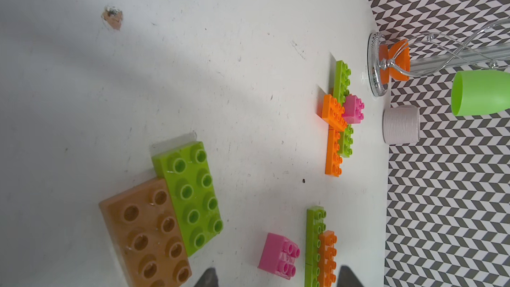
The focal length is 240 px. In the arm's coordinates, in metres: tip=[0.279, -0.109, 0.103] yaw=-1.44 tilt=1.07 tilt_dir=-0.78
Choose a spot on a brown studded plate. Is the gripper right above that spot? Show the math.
Brown studded plate: at (146, 240)
Going straight down, the gripper lands at: (158, 236)
Error right in the picture ≈ -0.008 m
Error up in the picture ≈ 0.000 m
Picture right, in the arm's axes = (cos(yaw), sin(yaw)) = (cos(-1.44), sin(-1.44)) = (0.130, -0.991)
Picture up, in the arm's axes = (-sin(yaw), cos(yaw)) = (0.991, 0.130)
Move = error right × picture right + error up × picture up = -0.008 × (0.130, -0.991) + 0.000 × (0.991, 0.130) = (-0.001, 0.008) m
New position = tip + move = (0.279, -0.109) + (-0.001, 0.008) = (0.278, -0.101) m
Distance to move = √((-0.001)² + 0.008²) = 0.008 m
Lined up (within 0.02 m)? 0.008 < 0.02, so yes
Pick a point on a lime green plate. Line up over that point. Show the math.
Lime green plate: at (194, 196)
Going straight down, the gripper lands at: (158, 236)
Error right in the picture ≈ 0.025 m
Error up in the picture ≈ 0.018 m
Picture right, in the arm's axes = (cos(yaw), sin(yaw)) = (cos(-1.44), sin(-1.44)) = (0.130, -0.991)
Picture up, in the arm's axes = (-sin(yaw), cos(yaw)) = (0.991, 0.130)
Move = error right × picture right + error up × picture up = 0.025 × (0.130, -0.991) + 0.018 × (0.991, 0.130) = (0.021, -0.022) m
New position = tip + move = (0.279, -0.109) + (0.021, -0.022) = (0.300, -0.131) m
Distance to move = √(0.021² + (-0.022)²) = 0.030 m
Lined up before moving (within 0.02 m)? 0.030 ≥ 0.02, so no
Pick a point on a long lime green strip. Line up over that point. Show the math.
Long lime green strip: at (312, 233)
Going straight down, the gripper lands at: (158, 236)
Error right in the picture ≈ 0.206 m
Error up in the picture ≈ -0.044 m
Picture right, in the arm's axes = (cos(yaw), sin(yaw)) = (cos(-1.44), sin(-1.44)) = (0.130, -0.991)
Picture up, in the arm's axes = (-sin(yaw), cos(yaw)) = (0.991, 0.130)
Move = error right × picture right + error up × picture up = 0.206 × (0.130, -0.991) + (-0.044) × (0.991, 0.130) = (-0.017, -0.210) m
New position = tip + move = (0.279, -0.109) + (-0.017, -0.210) = (0.262, -0.319) m
Distance to move = √((-0.017)² + (-0.210)²) = 0.211 m
Lined up before moving (within 0.02 m)? 0.211 ≥ 0.02, so no
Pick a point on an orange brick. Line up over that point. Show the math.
Orange brick: at (327, 259)
Going straight down, the gripper lands at: (158, 236)
Error right in the picture ≈ 0.225 m
Error up in the picture ≈ -0.078 m
Picture right, in the arm's axes = (cos(yaw), sin(yaw)) = (cos(-1.44), sin(-1.44)) = (0.130, -0.991)
Picture up, in the arm's axes = (-sin(yaw), cos(yaw)) = (0.991, 0.130)
Move = error right × picture right + error up × picture up = 0.225 × (0.130, -0.991) + (-0.078) × (0.991, 0.130) = (-0.048, -0.233) m
New position = tip + move = (0.279, -0.109) + (-0.048, -0.233) = (0.231, -0.342) m
Distance to move = √((-0.048)² + (-0.233)²) = 0.238 m
Lined up before moving (within 0.02 m)? 0.238 ≥ 0.02, so no
